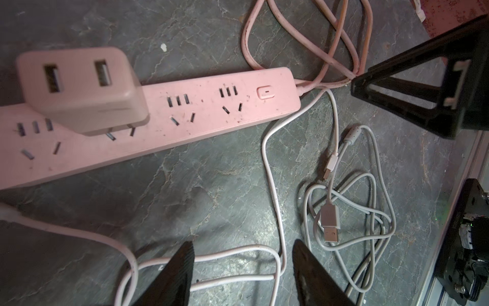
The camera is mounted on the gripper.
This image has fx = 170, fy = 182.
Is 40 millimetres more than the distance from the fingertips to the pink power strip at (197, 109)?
no
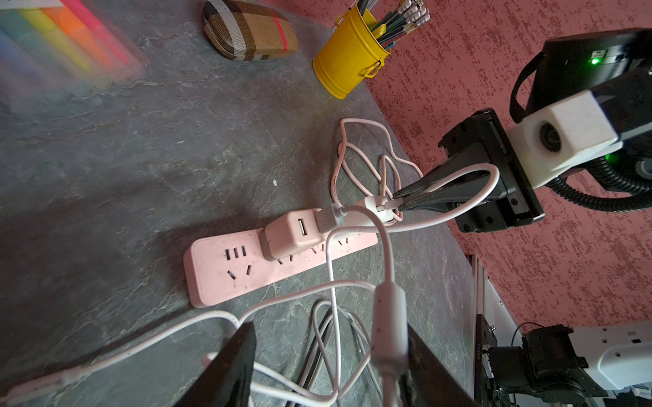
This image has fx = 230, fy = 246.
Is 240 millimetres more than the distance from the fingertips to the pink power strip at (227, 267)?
yes
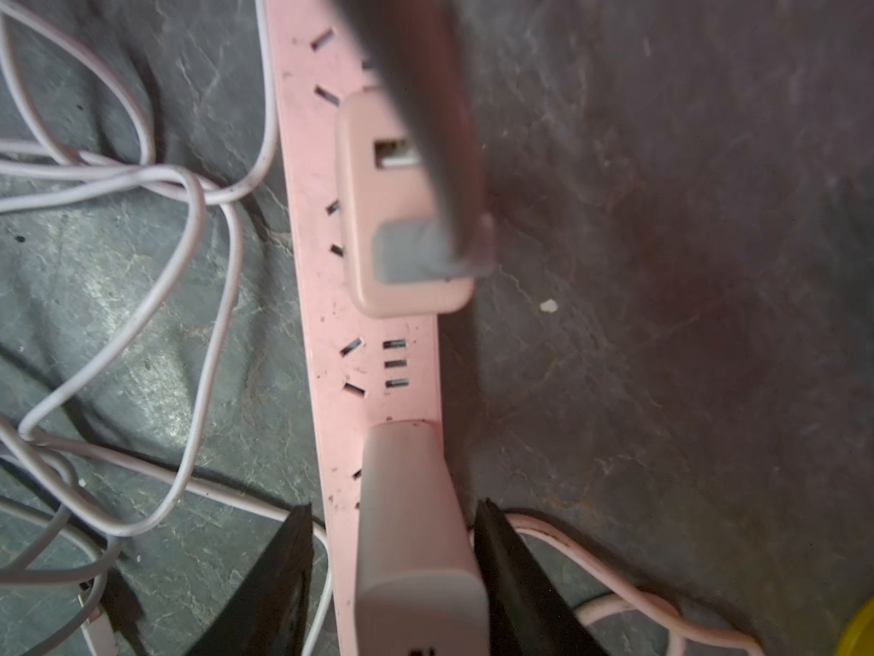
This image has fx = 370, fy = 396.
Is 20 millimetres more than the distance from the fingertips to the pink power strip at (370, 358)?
no
